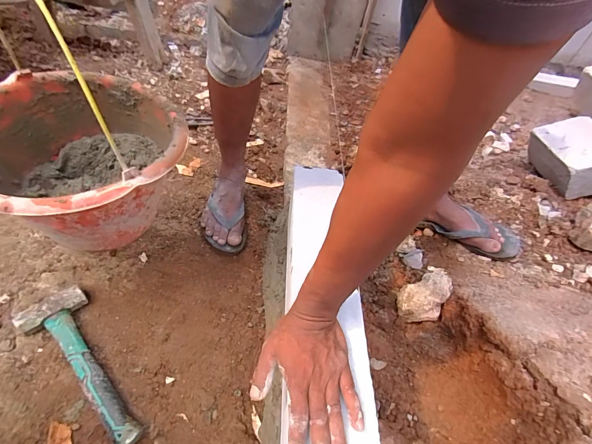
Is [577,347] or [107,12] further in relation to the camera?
[107,12]

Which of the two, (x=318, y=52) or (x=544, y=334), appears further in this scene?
(x=318, y=52)

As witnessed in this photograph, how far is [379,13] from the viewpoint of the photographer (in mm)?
1585

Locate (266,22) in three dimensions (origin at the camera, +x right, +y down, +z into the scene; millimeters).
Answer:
(-48, -314, 510)

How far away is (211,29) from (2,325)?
63.2cm

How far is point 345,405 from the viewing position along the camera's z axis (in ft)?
1.182

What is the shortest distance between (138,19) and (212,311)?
1142 mm

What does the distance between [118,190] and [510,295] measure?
72.1 cm

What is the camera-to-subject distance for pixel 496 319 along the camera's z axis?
0.586 metres

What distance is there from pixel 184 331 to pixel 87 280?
0.218 m

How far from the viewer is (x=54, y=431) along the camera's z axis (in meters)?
0.473

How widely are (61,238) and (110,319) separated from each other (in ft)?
0.623

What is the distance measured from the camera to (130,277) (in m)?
0.645

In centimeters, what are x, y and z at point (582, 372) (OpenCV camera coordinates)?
(44.9, 23.7, 51.4)

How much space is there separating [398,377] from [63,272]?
0.685m

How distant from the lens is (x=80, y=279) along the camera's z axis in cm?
61.3

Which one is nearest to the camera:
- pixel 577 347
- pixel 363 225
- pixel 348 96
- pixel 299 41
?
pixel 363 225

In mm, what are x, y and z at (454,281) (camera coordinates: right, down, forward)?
(344, 130, 708)

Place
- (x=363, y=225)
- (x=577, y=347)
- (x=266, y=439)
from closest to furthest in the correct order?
(x=363, y=225) → (x=266, y=439) → (x=577, y=347)

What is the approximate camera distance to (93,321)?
1.891 feet

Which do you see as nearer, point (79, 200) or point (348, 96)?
point (79, 200)

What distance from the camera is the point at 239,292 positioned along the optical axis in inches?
27.44

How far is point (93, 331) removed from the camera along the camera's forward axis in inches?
22.31
